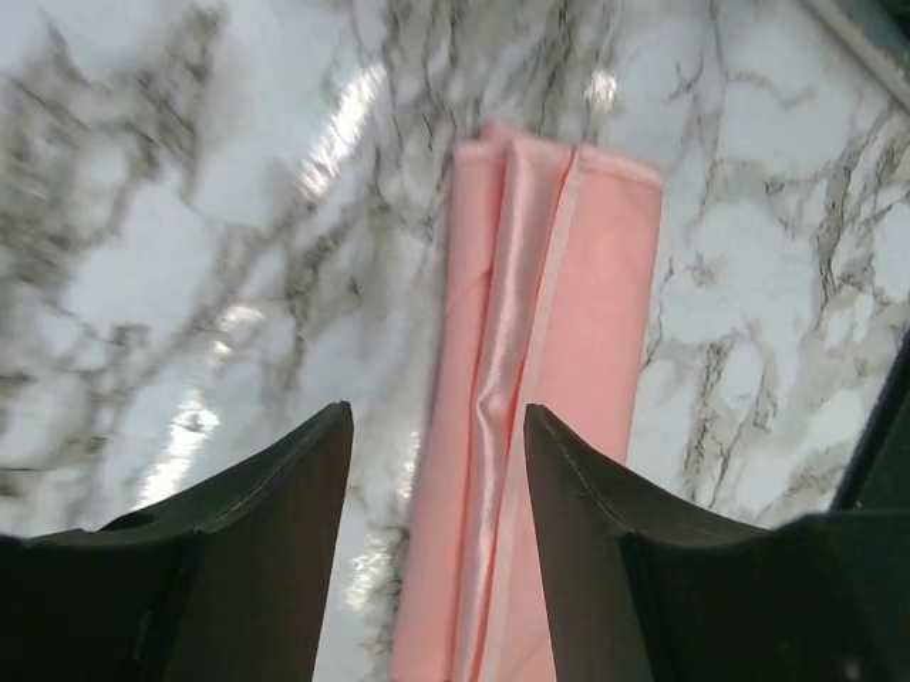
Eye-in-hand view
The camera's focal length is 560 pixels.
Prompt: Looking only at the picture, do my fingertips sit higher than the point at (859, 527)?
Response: yes

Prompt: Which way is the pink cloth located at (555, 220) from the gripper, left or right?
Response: right

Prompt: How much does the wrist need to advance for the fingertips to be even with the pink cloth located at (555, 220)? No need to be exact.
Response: 10 centimeters

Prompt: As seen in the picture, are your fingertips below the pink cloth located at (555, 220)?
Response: yes

